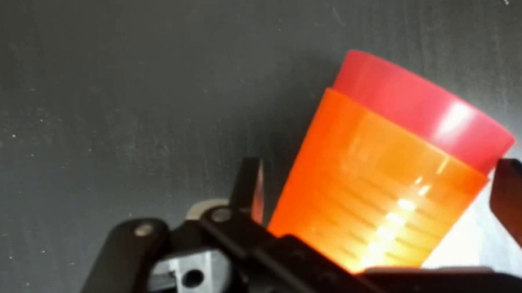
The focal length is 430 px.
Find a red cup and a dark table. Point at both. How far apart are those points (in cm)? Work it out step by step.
Red cup: pixel (432, 112), depth ≈ 13.7 cm
Dark table: pixel (95, 65), depth ≈ 21.7 cm
Gap in the image plane ≈ 14.8 cm
Depth gap = 21.7 - 13.7 = 8.0 cm
Straight-line distance = sqrt(gap in the image plane^2 + depth gap^2) = sqrt(14.8^2 + 8.0^2) = 16.8 cm
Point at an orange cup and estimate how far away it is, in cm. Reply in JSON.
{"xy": [380, 176], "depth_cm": 14.1}
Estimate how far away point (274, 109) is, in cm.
21.8
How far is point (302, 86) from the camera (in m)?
0.219
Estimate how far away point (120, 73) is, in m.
0.217
